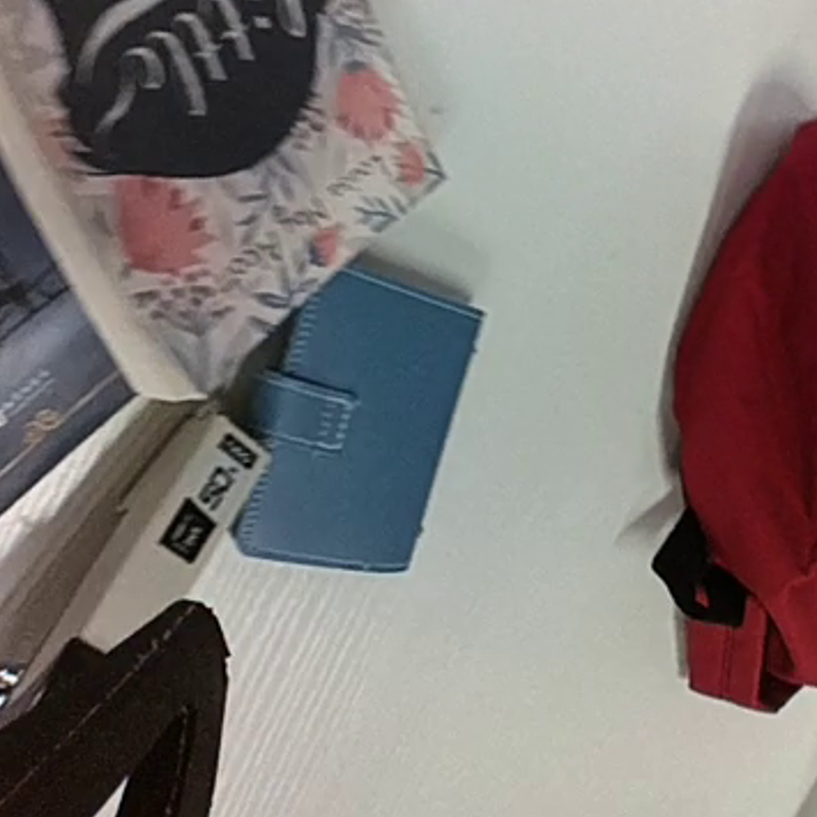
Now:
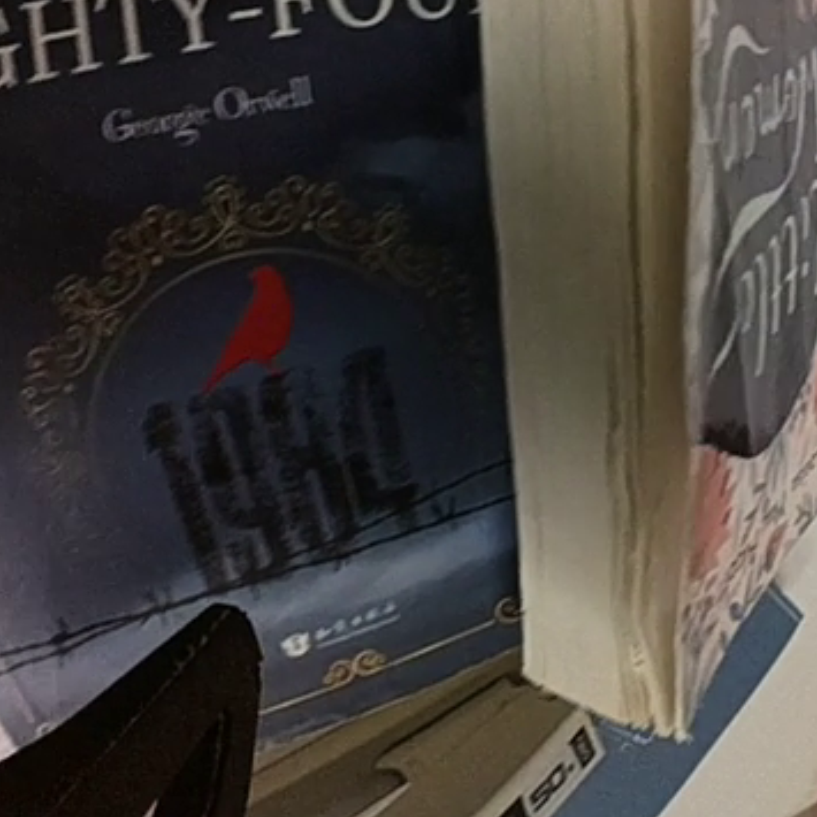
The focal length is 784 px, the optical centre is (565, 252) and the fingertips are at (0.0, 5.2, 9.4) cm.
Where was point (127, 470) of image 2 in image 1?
out of view
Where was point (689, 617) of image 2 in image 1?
[158, 301]
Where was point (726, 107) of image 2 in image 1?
out of view
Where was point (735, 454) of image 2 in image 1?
[179, 176]
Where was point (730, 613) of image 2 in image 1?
[260, 301]
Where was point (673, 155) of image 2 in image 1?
out of view
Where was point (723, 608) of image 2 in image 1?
[241, 297]
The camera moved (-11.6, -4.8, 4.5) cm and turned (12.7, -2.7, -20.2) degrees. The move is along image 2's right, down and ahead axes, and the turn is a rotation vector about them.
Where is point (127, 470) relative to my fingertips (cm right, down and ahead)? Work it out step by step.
In image 1: out of view, so can't triangulate
Estimated depth ≈ 11.7 cm
Right of the camera ≈ -7.5 cm
Down from the camera ≈ 3.7 cm
Offset = (right, down, depth) - fingertips = (-7.5, 3.7, 11.7) - (0.0, 5.2, 9.4) = (-7.5, -1.5, 2.3) cm
If I closed now, would that point be between the fingertips? no
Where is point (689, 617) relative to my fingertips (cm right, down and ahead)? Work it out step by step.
In image 1: (158, 301)
Lens distortion: too large to triangulate
Estimated depth ≈ 12.6 cm
Right of the camera ≈ 2.2 cm
Down from the camera ≈ 6.4 cm
Offset = (right, down, depth) - fingertips = (2.2, 6.4, 12.6) - (0.0, 5.2, 9.4) = (2.2, 1.2, 3.2) cm
If I closed now, would that point be between the fingertips? no
